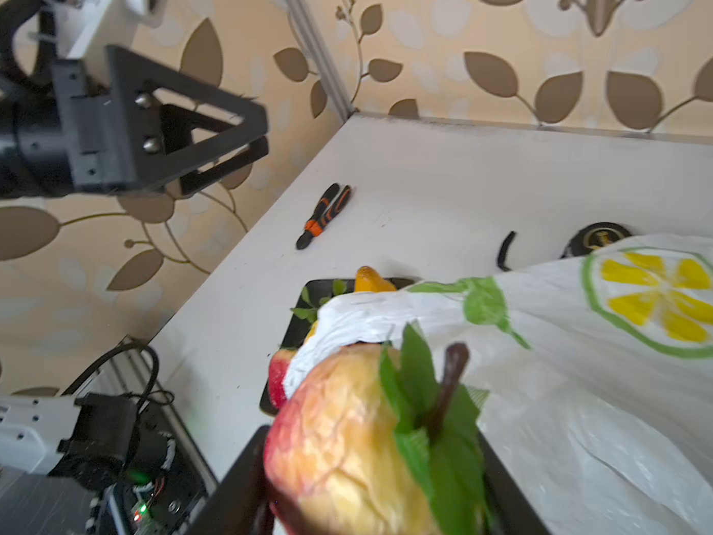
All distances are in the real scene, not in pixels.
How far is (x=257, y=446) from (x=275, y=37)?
2.881 feet

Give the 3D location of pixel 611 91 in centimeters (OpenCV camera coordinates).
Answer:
(38.9, -25.2, 49.9)

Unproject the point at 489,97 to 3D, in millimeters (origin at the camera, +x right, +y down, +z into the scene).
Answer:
(256, -307, 637)

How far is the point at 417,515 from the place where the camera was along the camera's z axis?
0.065 m

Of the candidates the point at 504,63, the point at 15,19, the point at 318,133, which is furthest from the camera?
the point at 318,133

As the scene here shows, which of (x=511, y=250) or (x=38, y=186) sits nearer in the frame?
(x=38, y=186)

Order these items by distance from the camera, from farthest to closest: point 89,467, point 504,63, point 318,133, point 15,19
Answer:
point 318,133 > point 504,63 > point 89,467 > point 15,19

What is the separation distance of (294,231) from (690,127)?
663 millimetres

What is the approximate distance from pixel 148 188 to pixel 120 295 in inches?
25.59

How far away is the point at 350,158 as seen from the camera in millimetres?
782

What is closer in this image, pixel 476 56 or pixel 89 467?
pixel 89 467

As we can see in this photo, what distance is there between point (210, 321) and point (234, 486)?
2.143ft

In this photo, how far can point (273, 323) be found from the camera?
0.600 meters

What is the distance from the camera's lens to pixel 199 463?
1.671ft

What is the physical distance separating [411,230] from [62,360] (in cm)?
70.0

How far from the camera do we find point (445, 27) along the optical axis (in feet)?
1.929

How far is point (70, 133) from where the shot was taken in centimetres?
18.0

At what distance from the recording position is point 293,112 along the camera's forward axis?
2.790 feet

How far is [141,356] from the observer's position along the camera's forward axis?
69.8cm

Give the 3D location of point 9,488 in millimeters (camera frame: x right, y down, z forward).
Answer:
(-593, 351, 630)

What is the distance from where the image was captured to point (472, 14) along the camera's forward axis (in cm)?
54.2

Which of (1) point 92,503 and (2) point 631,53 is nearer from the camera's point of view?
(2) point 631,53

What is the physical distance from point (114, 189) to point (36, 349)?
672 millimetres
